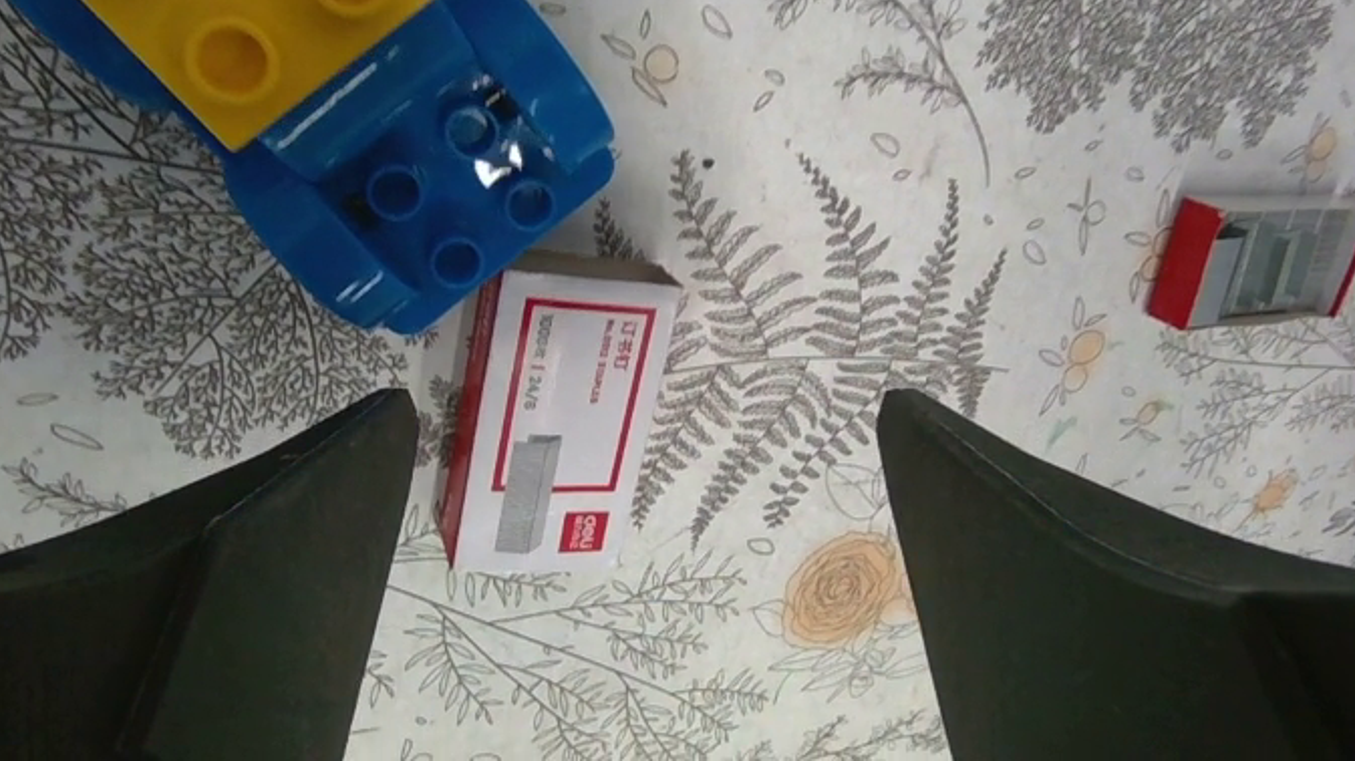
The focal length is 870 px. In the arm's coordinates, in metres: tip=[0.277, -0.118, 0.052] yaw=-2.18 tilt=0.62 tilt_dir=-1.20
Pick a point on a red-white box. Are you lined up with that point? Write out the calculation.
Red-white box: at (574, 313)
Where the gripper would land, going straight down: (604, 337)
Offset right in the picture: about -0.005 m
Offset up in the picture: about 0.006 m
Picture right, in the arm's axes = (cos(yaw), sin(yaw)) = (cos(-2.18), sin(-2.18)) = (-0.572, -0.820)
Picture up, in the arm's axes = (-sin(yaw), cos(yaw)) = (0.820, -0.572)
Move = offset right * picture right + offset up * picture up = -0.005 * (-0.572, -0.820) + 0.006 * (0.820, -0.572) = (0.008, 0.001) m
Goal = tip + move = (0.277, -0.118) + (0.008, 0.001) = (0.285, -0.117) m
Distance to move = sqrt(0.008^2 + 0.001^2) = 0.008 m
Lined up (within 0.02 m)? 0.008 < 0.02, so yes
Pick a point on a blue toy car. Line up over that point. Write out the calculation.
Blue toy car: at (413, 172)
Where the gripper would land, going straight down: (604, 337)
Offset right in the picture: about -0.034 m
Offset up in the picture: about 0.038 m
Picture right, in the arm's axes = (cos(yaw), sin(yaw)) = (cos(-2.18), sin(-2.18)) = (-0.572, -0.820)
Picture up, in the arm's axes = (-sin(yaw), cos(yaw)) = (0.820, -0.572)
Move = offset right * picture right + offset up * picture up = -0.034 * (-0.572, -0.820) + 0.038 * (0.820, -0.572) = (0.051, 0.006) m
Goal = tip + move = (0.277, -0.118) + (0.051, 0.006) = (0.328, -0.112) m
Distance to move = sqrt(0.051^2 + 0.006^2) = 0.051 m
Lined up to begin with (within 0.02 m)? 0.051 >= 0.02, so no
